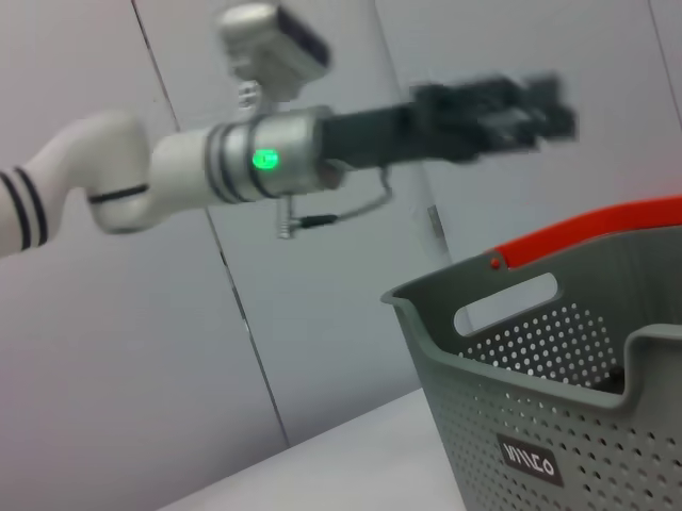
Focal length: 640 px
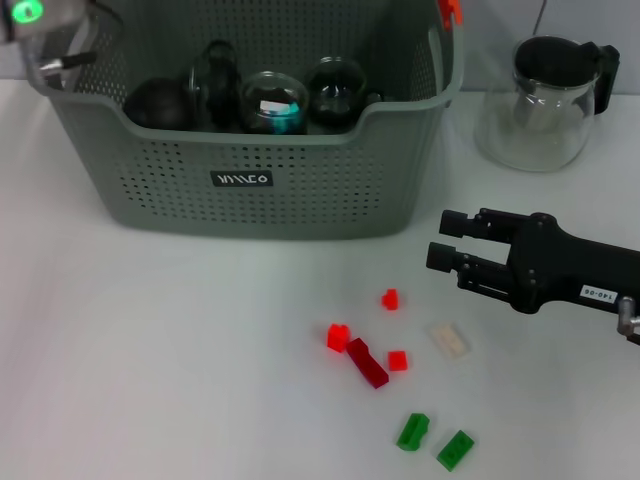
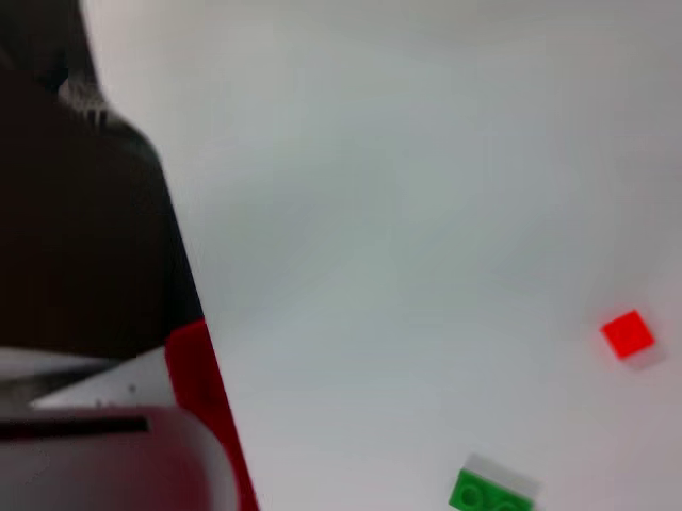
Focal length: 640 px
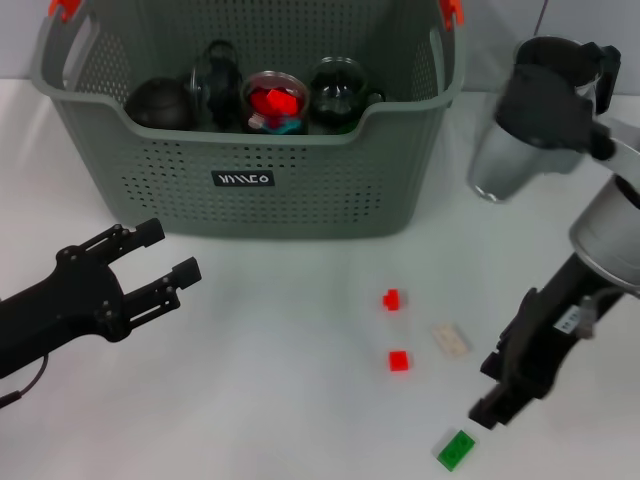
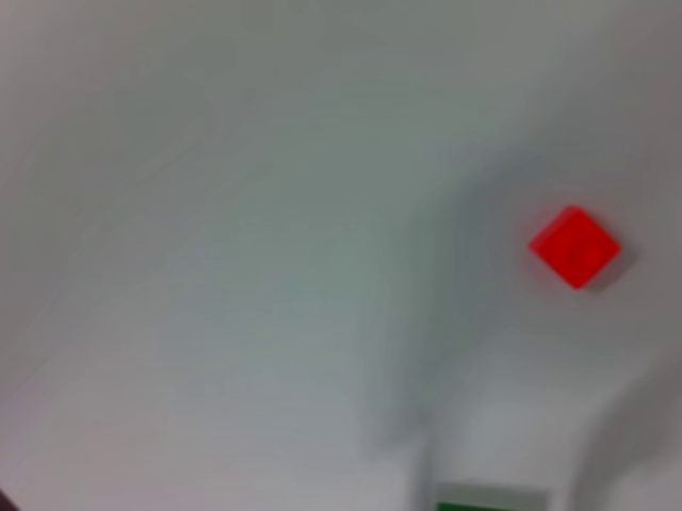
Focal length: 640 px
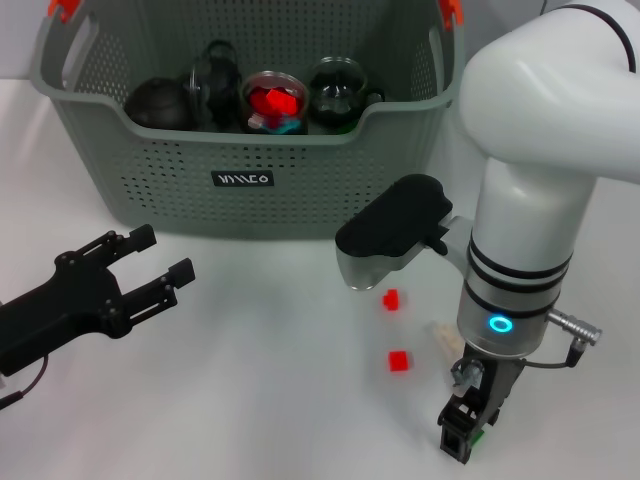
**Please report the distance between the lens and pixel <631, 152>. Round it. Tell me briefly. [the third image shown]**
0.29 metres from the camera.

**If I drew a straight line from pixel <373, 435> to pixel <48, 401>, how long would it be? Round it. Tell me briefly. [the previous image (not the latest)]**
Approximately 0.10 metres.

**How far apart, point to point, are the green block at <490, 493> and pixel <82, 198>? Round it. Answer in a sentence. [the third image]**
I get 0.86 metres.

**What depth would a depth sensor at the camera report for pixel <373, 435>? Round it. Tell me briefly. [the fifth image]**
About 0.19 metres.

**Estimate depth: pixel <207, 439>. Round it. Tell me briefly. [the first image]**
Looks like 0.87 metres.

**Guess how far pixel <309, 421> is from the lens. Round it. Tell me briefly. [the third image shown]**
0.31 metres, roughly.

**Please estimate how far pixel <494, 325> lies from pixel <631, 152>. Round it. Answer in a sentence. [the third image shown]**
I get 0.10 metres.

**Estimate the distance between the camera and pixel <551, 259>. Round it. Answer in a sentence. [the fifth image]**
Pixel <551, 259> sits about 0.18 metres away.

